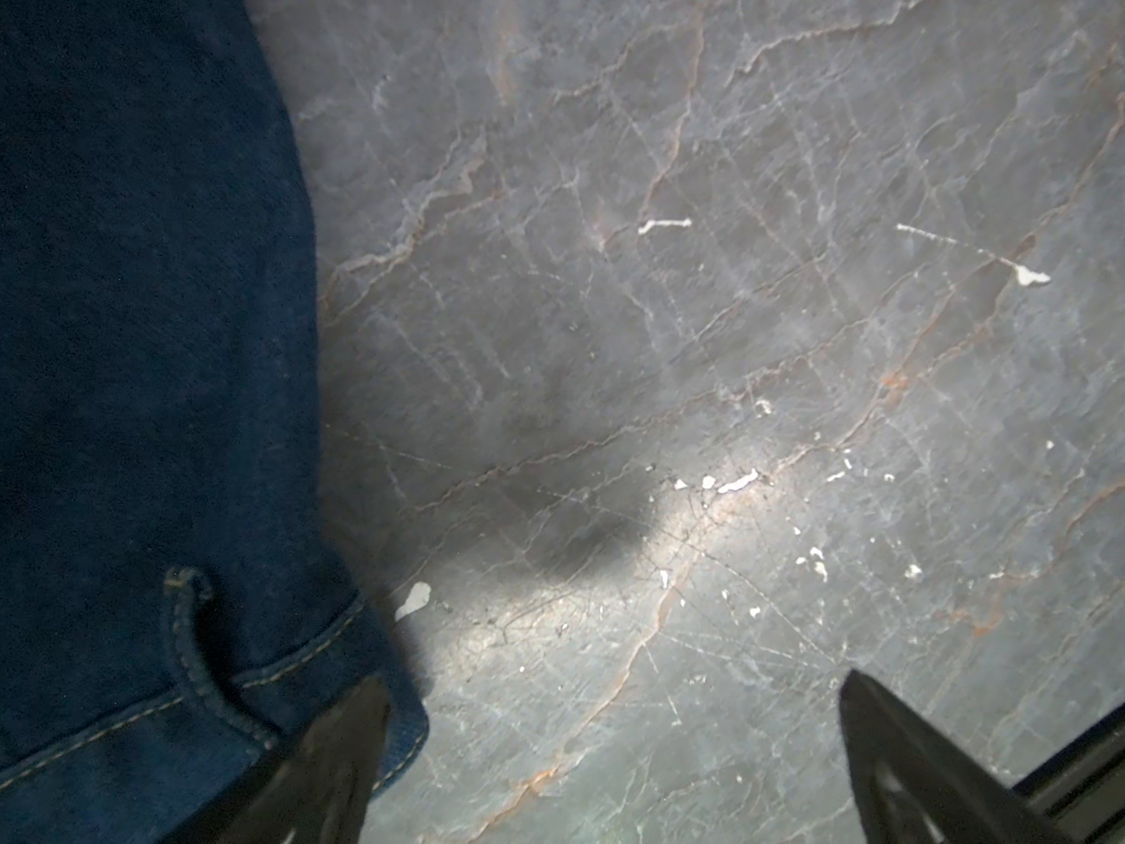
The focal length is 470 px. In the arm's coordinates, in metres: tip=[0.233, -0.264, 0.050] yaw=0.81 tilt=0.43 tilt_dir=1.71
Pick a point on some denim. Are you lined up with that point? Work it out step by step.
Denim: at (155, 619)
Going straight down, the gripper lands at: (570, 596)
Error right in the picture ≈ -0.093 m
Error up in the picture ≈ 0.011 m (as if seen from straight overhead; perspective puts the point's pixel below the landing spot)
Picture right, in the arm's axes = (cos(yaw), sin(yaw)) = (cos(0.81), sin(0.81)) = (0.689, 0.724)
Picture up, in the arm's axes = (-sin(yaw), cos(yaw)) = (-0.724, 0.689)
Move = error right × picture right + error up × picture up = -0.093 × (0.689, 0.724) + 0.011 × (-0.724, 0.689) = (-0.072, -0.060) m
Goal = tip + move = (0.233, -0.264) + (-0.072, -0.060) = (0.161, -0.324) m
Length of the move = √((-0.072)² + (-0.060)²) = 0.094 m
Lined up (within 0.02 m)? 0.094 ≥ 0.02, so no
